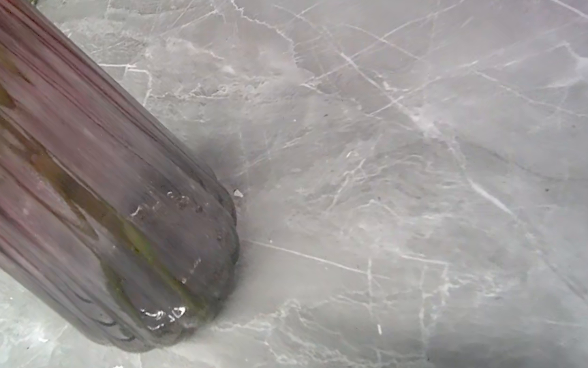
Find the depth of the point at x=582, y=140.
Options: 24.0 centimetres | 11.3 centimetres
24.0 centimetres
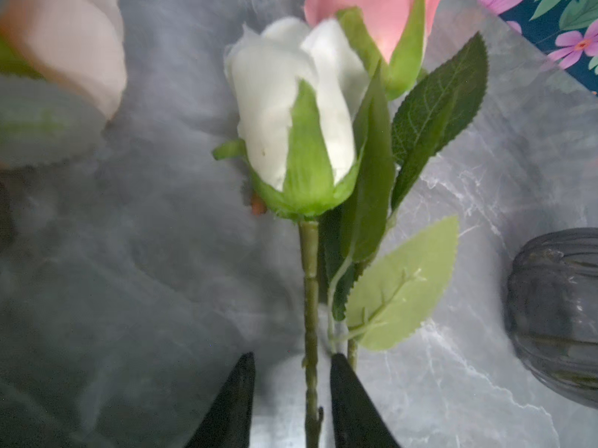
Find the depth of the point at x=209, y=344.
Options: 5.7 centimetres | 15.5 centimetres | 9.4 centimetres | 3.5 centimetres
9.4 centimetres
